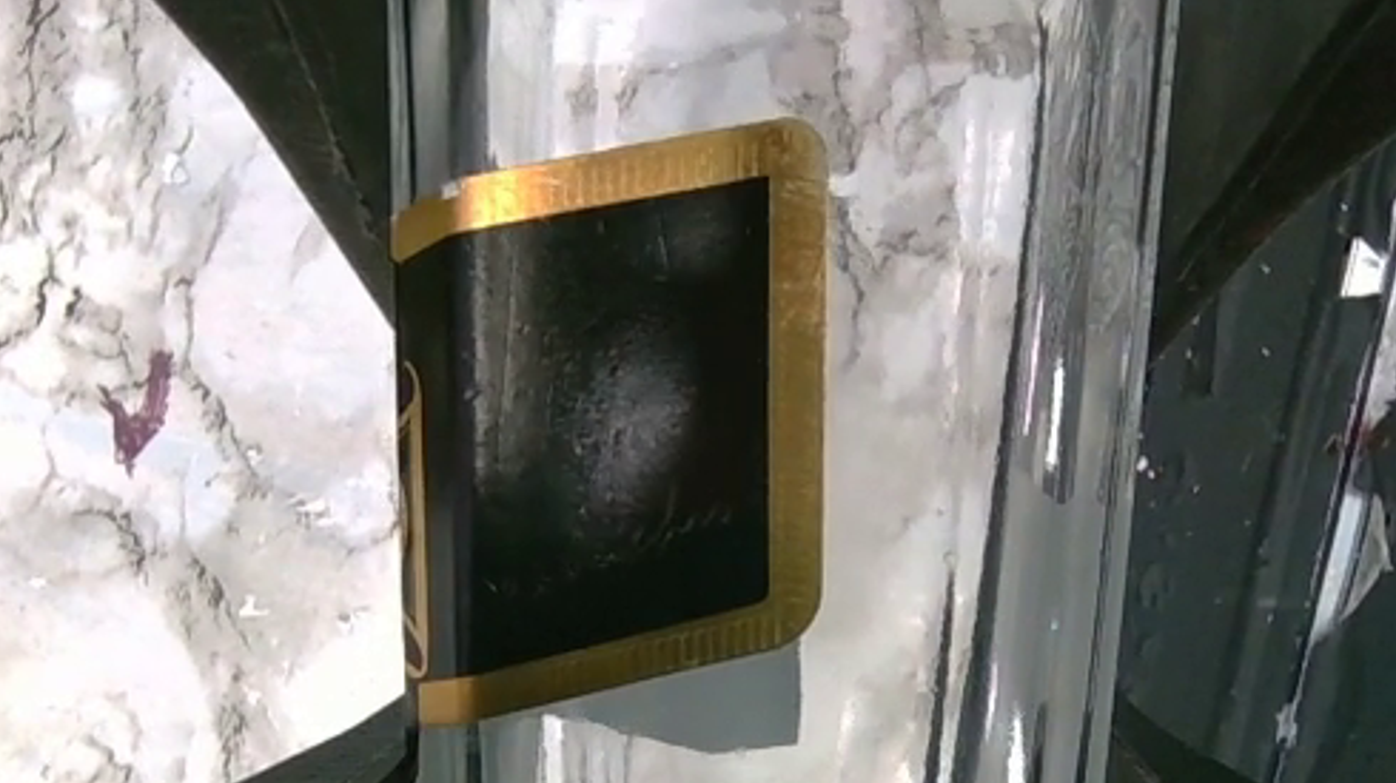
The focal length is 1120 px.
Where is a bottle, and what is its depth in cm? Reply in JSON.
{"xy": [773, 234], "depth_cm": 7.9}
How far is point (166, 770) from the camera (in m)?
0.257
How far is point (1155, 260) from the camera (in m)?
0.089
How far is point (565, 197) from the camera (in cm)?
7.8
